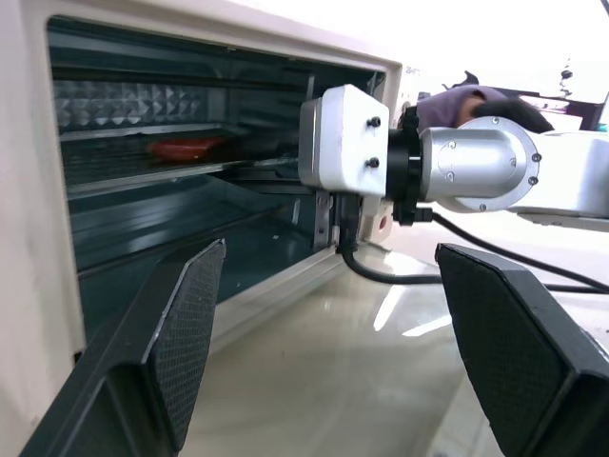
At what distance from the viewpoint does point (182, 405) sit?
0.224 feet

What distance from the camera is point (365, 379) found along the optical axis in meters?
0.260

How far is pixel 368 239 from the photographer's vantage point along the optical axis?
0.404 metres

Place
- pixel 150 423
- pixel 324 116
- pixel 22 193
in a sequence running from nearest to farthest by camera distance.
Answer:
pixel 150 423 → pixel 22 193 → pixel 324 116

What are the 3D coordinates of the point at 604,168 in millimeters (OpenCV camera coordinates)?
(181, -37, 223)

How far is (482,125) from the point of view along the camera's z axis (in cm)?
22.5

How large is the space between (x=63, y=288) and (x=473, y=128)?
0.743ft

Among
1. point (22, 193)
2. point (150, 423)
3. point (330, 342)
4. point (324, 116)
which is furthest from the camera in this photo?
point (330, 342)

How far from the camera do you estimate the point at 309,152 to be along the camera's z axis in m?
0.193

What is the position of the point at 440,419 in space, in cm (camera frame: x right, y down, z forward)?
(8.6, 12.1, 23.7)

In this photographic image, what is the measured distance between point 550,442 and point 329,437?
18.0cm

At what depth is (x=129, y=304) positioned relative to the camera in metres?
0.068

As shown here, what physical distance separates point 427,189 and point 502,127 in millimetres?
58

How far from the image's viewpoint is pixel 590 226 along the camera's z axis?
0.790ft

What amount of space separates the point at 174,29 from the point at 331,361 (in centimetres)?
22.5

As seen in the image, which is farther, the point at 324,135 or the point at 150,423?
the point at 324,135

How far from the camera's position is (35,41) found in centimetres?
11.1

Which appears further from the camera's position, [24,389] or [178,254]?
[24,389]

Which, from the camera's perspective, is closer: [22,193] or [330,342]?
[22,193]

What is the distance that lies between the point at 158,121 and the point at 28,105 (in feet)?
0.834

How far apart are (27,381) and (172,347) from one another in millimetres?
119

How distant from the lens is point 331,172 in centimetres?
19.0

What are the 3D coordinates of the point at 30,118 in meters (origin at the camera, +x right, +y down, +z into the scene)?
(-0.086, -0.035, 0.116)
